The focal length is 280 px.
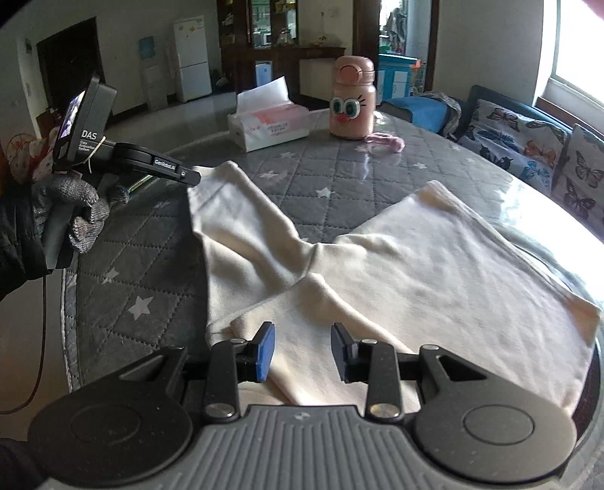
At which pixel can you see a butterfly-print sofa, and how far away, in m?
(529, 151), 1.086 m

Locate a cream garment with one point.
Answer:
(415, 271)

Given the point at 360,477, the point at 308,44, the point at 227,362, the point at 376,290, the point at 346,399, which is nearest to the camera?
the point at 360,477

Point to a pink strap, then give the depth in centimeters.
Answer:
(385, 141), 43.1 centimeters

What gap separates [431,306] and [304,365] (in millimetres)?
119

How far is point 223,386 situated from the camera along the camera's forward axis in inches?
2.66

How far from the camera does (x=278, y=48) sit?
202.5 cm

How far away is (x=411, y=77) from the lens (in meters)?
2.882

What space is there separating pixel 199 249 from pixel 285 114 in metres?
0.291

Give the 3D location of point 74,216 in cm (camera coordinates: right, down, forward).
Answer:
(-21.4, -4.2, 19.6)

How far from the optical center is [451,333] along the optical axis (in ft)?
0.655

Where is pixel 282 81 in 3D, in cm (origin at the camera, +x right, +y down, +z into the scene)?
(-3.7, -32.9, 43.4)

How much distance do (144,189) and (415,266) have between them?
389 millimetres

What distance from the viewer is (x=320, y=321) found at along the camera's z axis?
0.200 m

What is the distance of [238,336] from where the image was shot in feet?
0.600

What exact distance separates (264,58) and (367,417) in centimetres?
299.1

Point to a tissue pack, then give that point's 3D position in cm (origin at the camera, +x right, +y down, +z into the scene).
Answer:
(270, 123), at (-5.3, -22.7, 41.9)

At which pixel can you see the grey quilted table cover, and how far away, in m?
(151,264), 0.260 m

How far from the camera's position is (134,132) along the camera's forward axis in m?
2.974

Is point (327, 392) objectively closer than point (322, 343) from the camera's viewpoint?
Yes

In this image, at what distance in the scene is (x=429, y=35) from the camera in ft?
4.660

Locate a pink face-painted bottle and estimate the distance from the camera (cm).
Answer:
(351, 102), 41.4 cm

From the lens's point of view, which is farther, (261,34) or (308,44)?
(261,34)
